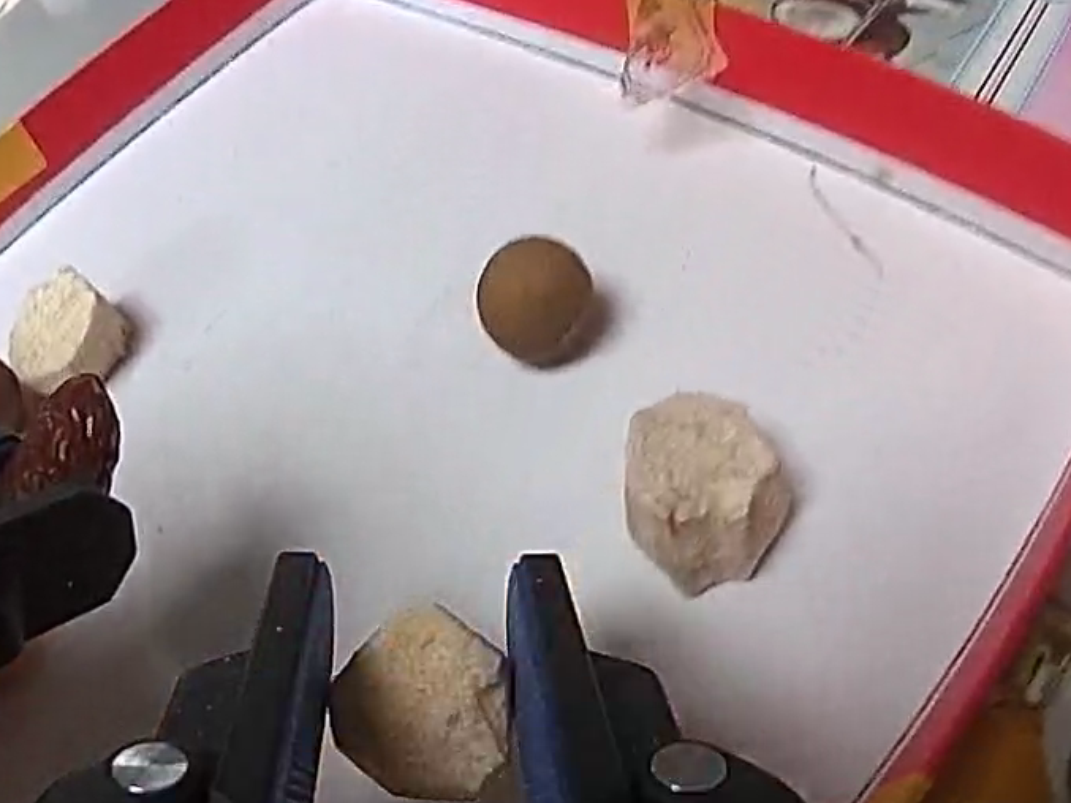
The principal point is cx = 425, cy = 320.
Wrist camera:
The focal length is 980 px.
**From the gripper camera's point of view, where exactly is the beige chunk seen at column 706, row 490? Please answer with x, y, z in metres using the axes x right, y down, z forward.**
(0.042, 0.024, 0.137)

